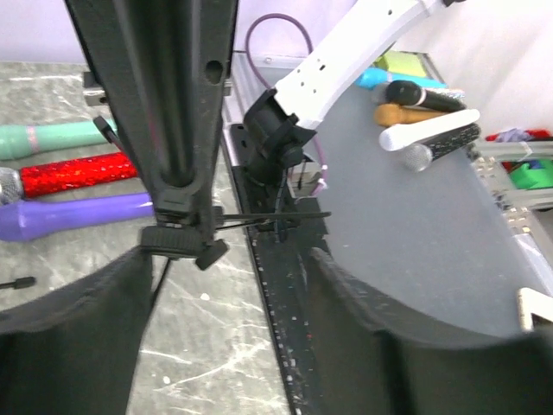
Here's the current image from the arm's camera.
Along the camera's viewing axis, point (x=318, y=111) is 18.0 in out.
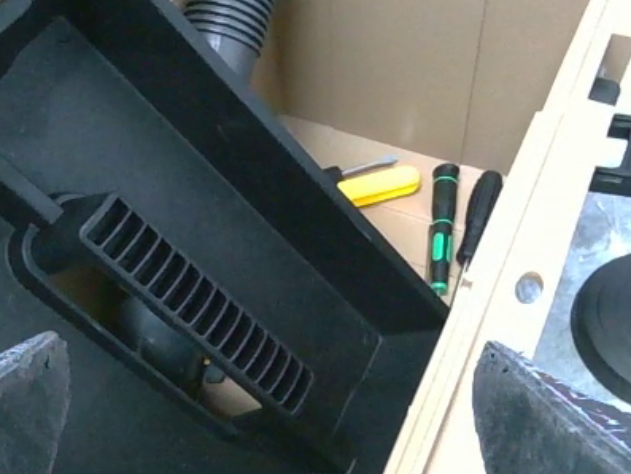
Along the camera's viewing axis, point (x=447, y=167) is 18.8 in out.
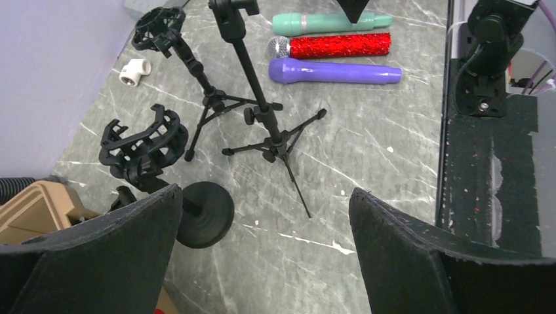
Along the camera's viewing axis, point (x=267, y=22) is 24.9 in out.
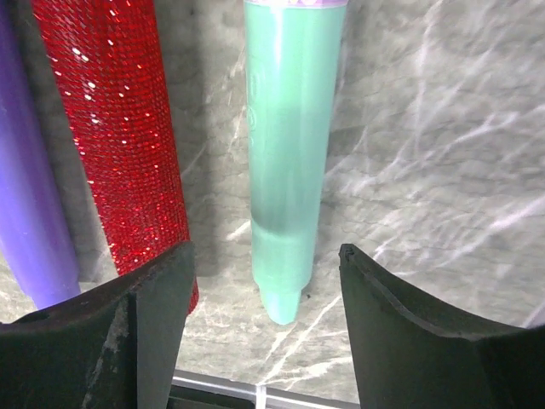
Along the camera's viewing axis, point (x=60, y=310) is 3.2 in out.
